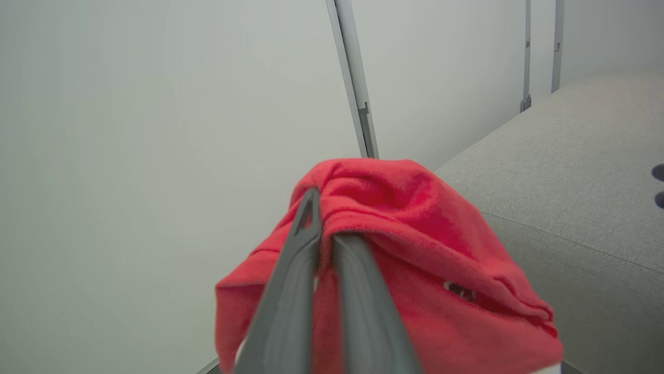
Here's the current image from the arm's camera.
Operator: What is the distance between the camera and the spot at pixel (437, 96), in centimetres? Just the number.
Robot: 90
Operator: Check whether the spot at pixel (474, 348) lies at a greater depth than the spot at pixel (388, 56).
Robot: No
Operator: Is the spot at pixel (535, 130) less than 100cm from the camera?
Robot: Yes
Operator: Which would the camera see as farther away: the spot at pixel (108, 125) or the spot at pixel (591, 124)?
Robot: spot at pixel (591, 124)
